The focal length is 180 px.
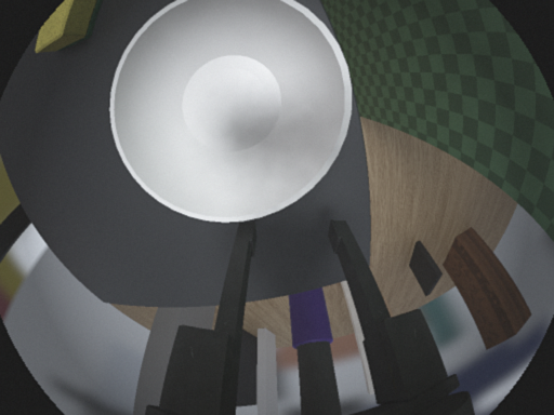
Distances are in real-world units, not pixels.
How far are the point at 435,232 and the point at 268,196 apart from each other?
2.19 m

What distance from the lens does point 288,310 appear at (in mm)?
2092

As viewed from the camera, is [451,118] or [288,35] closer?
[288,35]

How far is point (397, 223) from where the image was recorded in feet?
4.35

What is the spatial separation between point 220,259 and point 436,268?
6.149ft

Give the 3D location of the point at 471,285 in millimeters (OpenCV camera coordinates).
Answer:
(2372, 958, 1193)

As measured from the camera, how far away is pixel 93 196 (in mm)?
120

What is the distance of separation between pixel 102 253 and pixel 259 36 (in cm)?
29.5

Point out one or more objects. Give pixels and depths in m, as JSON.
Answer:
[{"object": "bowl", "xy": [231, 106], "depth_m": 0.090}]

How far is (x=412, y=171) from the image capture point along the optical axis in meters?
1.06

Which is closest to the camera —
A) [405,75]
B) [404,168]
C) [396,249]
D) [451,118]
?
[451,118]

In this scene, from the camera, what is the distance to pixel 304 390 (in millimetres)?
212

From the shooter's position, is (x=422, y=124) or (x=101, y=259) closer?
(x=101, y=259)

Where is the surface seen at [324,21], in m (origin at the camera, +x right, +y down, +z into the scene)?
(0.027, -0.106, 0.064)

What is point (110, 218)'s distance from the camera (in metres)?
0.14

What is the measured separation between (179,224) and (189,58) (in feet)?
0.41

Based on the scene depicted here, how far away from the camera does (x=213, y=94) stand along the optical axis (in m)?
0.09

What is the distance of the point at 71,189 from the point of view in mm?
112
